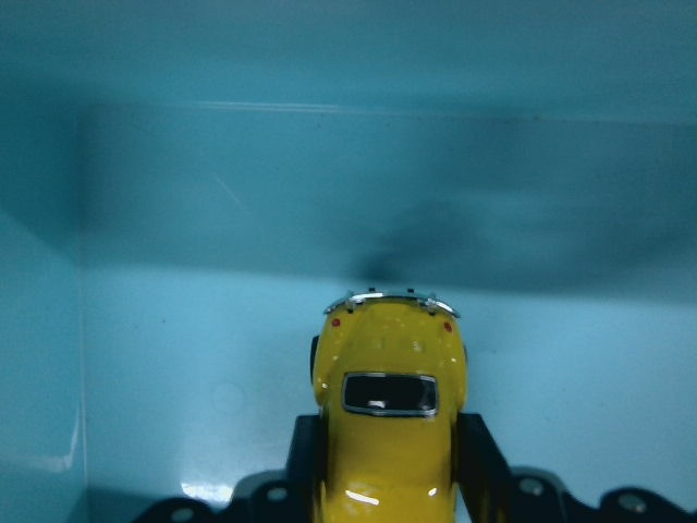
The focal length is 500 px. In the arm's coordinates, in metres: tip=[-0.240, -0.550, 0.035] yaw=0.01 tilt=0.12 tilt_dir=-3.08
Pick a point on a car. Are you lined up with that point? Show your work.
Car: pixel (390, 403)
Spot straight below the gripper: (389, 447)
Offset right in the picture ≈ 0.002 m
Offset up in the picture ≈ 0.023 m
Picture right, in the arm's axes = (cos(yaw), sin(yaw)) = (cos(0.01), sin(0.01)) = (1.000, 0.010)
Picture up, in the arm's axes = (-sin(yaw), cos(yaw)) = (-0.010, 1.000)
Move = offset right · picture right + offset up · picture up = 0.002 · (1.000, 0.010) + 0.023 · (-0.010, 1.000) = (0.002, 0.023) m
Target = tip + move = (-0.240, -0.550) + (0.002, 0.023) = (-0.238, -0.527) m
Length of the move = √(0.002² + 0.023²) = 0.023 m
Lined up (within 0.02 m)? 0.023 ≥ 0.02, so no
